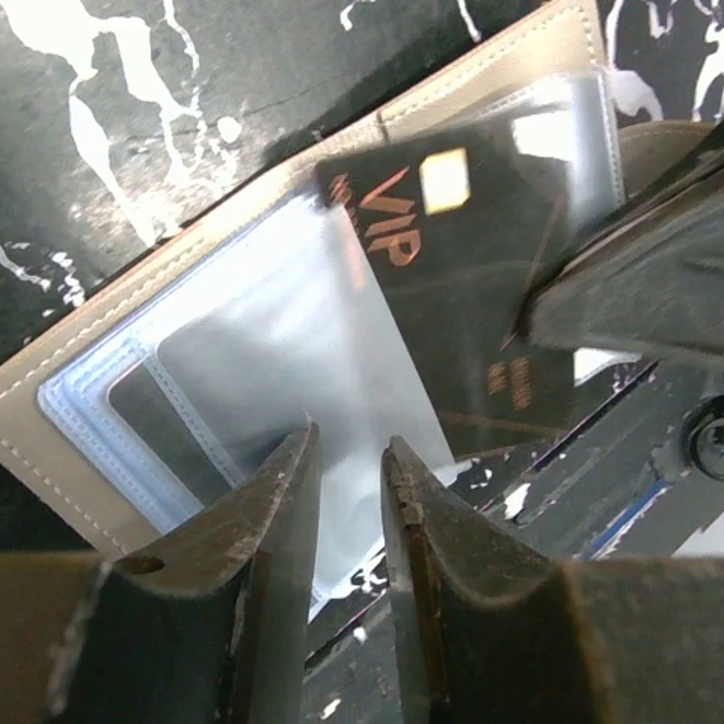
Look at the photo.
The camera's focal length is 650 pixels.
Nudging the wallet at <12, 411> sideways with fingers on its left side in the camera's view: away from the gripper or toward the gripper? Toward the gripper.
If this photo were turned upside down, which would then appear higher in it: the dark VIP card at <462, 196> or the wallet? The wallet.
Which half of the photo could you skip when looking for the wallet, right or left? Right.
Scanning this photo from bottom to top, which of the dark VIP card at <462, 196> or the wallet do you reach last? The dark VIP card.
